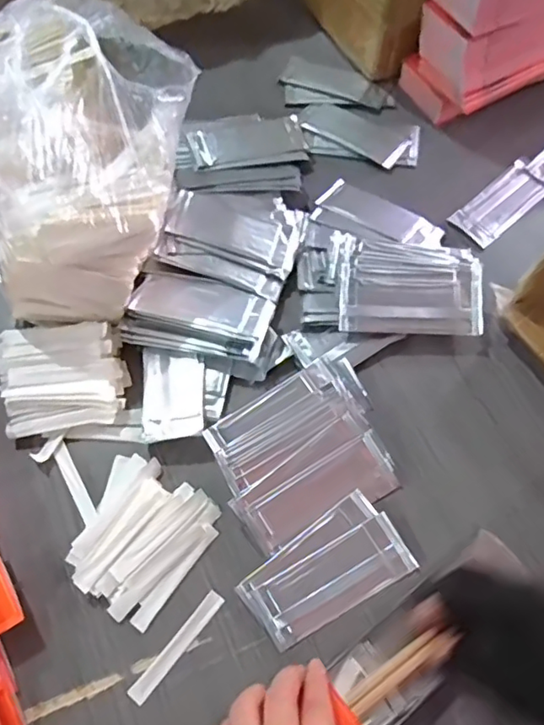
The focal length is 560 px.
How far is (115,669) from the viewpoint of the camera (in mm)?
388

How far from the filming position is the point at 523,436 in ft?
1.57

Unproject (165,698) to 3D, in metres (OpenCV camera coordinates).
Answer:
(-0.076, 0.242, 0.382)

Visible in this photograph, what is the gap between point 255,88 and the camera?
0.66m

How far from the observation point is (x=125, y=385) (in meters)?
0.48

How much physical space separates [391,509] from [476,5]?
17.88 inches

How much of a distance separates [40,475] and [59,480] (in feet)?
0.05

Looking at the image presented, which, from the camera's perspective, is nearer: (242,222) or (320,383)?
(320,383)

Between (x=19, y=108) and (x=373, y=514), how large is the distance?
394 millimetres

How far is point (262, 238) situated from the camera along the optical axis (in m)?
0.54

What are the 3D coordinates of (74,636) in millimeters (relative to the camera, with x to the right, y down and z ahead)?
(-148, 207, 399)

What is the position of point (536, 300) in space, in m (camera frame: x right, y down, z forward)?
(0.222, -0.049, 0.489)

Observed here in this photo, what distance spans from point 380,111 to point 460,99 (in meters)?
0.09

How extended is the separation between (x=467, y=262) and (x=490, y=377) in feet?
0.34

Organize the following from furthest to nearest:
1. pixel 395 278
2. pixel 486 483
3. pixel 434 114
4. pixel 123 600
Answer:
pixel 434 114, pixel 395 278, pixel 486 483, pixel 123 600

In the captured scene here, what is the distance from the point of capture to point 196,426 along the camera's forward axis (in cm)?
45.6

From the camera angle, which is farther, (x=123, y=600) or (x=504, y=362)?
(x=504, y=362)

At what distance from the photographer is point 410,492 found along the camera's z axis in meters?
0.45

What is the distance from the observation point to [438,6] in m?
0.58

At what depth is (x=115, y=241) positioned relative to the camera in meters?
0.44

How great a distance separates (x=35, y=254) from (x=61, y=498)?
0.644 ft

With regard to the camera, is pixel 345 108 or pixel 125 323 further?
pixel 345 108

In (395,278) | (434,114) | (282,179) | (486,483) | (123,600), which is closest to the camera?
(123,600)
